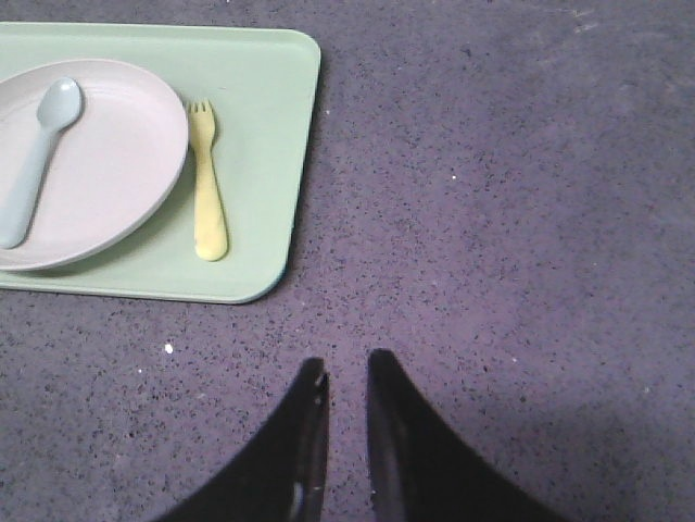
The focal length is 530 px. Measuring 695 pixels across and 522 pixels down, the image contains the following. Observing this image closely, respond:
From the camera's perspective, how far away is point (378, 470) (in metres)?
0.100

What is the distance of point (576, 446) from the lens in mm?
306

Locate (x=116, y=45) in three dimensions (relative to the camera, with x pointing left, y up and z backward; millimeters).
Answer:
(208, 186, -494)

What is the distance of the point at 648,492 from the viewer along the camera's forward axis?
0.959 feet

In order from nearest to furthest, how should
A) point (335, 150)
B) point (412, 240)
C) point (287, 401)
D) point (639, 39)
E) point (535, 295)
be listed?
1. point (287, 401)
2. point (535, 295)
3. point (412, 240)
4. point (335, 150)
5. point (639, 39)

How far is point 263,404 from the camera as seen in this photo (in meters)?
0.324

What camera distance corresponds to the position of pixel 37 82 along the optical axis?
44.8cm

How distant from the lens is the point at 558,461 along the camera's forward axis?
0.302m

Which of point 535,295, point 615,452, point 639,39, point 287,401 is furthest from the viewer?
point 639,39

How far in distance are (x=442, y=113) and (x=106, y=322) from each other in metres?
0.298

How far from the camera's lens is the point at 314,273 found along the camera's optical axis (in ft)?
1.208

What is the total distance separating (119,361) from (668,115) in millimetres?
445

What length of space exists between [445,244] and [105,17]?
395 millimetres

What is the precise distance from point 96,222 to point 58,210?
33mm

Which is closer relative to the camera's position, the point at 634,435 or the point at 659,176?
the point at 634,435

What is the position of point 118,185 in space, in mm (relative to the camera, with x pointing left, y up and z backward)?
(170, 47, -406)

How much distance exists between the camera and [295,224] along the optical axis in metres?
0.389

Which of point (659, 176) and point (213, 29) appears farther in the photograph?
point (213, 29)

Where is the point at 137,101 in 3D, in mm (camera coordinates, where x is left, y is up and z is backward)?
(170, 121, -444)

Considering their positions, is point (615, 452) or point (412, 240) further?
point (412, 240)

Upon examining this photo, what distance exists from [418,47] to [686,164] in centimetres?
23.6

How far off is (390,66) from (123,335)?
0.307 meters

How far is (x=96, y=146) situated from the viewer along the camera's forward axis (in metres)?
0.427
